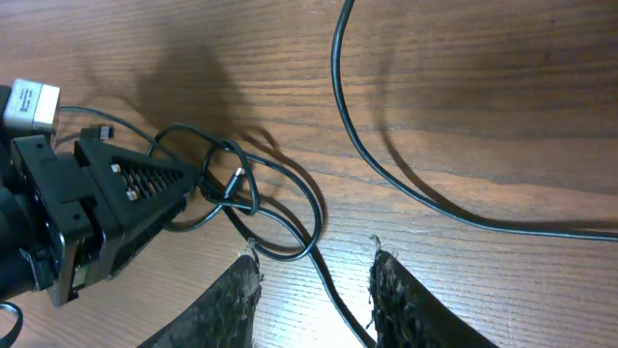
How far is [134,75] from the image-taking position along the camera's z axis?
0.305 m

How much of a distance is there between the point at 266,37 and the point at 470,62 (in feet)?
0.491

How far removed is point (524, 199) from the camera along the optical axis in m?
0.177

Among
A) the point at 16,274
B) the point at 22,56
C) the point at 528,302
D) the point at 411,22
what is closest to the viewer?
the point at 16,274

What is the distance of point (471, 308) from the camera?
0.609 ft

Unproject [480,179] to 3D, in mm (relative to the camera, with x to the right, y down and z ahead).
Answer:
(104, 4, 186)

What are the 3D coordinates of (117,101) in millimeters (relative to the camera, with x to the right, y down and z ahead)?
(-190, -71, 313)

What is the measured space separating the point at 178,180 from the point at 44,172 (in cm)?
7.6

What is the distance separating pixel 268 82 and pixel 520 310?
22.3 cm

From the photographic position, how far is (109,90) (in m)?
0.319

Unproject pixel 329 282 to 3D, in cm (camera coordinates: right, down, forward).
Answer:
(1.7, 7.8, 22.0)

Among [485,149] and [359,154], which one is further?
[359,154]

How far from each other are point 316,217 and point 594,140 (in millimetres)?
166

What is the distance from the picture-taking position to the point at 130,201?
0.594 feet

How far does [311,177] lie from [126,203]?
11.9 cm

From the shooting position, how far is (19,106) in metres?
0.192

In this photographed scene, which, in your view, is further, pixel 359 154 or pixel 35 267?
pixel 359 154

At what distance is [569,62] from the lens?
171 millimetres

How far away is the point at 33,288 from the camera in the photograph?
0.539 feet

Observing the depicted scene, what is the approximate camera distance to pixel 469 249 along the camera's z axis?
187 mm

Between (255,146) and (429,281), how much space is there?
0.157 m

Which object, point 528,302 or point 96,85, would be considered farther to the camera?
point 96,85

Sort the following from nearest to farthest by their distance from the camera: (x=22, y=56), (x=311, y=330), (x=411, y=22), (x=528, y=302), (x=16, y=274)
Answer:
(x=16, y=274)
(x=528, y=302)
(x=411, y=22)
(x=311, y=330)
(x=22, y=56)
